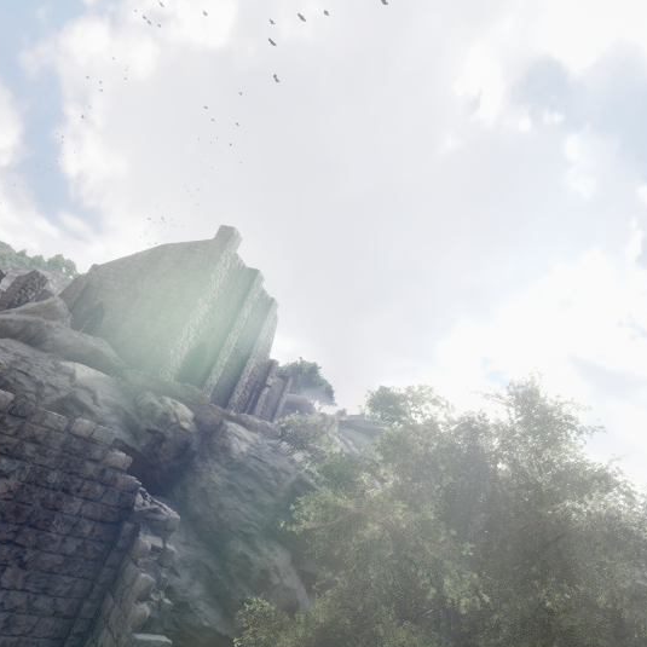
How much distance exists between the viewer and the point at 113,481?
1040 centimetres

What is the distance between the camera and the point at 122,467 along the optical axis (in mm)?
10586

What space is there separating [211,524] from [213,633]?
3764 millimetres

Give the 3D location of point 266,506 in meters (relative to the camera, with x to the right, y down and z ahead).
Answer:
(-2.50, 8.09, 17.12)

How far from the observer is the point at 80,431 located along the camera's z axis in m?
10.0

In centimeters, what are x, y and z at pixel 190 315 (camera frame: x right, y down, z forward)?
(-868, -53, 2561)

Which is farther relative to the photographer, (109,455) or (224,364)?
(224,364)

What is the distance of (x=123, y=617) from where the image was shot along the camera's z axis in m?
8.33

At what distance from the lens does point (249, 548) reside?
16.0 meters

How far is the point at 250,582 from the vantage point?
15.1 meters

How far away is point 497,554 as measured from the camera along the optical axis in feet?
24.9

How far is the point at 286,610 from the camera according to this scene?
1555cm

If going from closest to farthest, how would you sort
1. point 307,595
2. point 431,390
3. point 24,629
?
point 431,390 → point 24,629 → point 307,595

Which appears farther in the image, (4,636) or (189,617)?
(189,617)

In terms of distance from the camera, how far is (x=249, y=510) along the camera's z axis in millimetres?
16932

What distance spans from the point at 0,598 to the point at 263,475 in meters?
10.3

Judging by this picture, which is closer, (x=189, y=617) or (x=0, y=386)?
(x=189, y=617)

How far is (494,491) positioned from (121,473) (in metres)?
9.51

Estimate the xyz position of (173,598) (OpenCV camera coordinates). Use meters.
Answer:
(-5.25, 9.64, 13.62)

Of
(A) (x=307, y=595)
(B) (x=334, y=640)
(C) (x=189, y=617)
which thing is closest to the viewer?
(B) (x=334, y=640)

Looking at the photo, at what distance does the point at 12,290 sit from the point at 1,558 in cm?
2763

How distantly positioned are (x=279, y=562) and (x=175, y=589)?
13.2 ft

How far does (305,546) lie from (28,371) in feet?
47.8
